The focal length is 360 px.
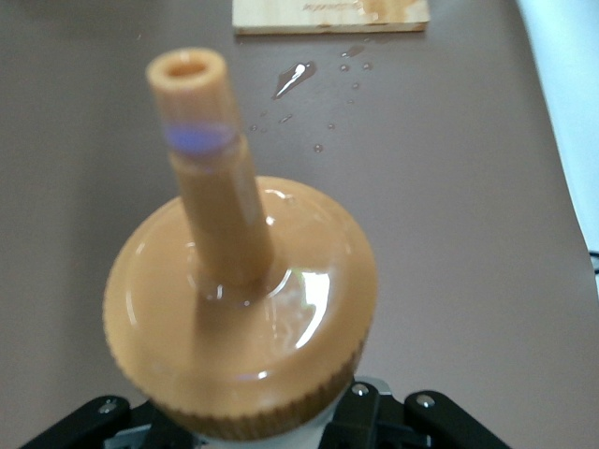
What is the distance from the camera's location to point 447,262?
372 mm

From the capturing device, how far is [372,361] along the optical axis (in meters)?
0.34

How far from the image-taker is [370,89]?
1.408 ft

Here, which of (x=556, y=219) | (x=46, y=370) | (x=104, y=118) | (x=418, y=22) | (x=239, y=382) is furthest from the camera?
(x=418, y=22)

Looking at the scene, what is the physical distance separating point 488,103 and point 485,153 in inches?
2.66

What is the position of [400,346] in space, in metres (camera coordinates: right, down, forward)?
(0.095, 0.116, 0.348)

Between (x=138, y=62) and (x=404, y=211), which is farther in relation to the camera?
(x=138, y=62)

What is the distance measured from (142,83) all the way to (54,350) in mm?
304

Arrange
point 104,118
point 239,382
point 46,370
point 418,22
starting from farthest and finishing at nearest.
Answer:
point 418,22 → point 104,118 → point 46,370 → point 239,382

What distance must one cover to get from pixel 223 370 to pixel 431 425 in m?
0.06

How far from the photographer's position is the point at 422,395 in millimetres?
108

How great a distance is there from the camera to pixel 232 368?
88mm

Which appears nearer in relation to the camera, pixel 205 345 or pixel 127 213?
pixel 205 345

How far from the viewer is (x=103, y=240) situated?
1.227 ft

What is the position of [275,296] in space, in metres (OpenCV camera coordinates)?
(-0.007, 0.019, 0.098)

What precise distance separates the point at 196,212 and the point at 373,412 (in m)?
0.07

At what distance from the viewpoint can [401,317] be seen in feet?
1.17

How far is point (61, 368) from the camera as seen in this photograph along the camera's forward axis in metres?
0.34

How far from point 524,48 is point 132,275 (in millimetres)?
531

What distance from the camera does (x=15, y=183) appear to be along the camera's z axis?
39.0 cm

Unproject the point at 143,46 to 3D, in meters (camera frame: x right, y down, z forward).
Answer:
(-0.195, -0.222, 0.443)

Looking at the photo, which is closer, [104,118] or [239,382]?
[239,382]

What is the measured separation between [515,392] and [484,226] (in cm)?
16.2
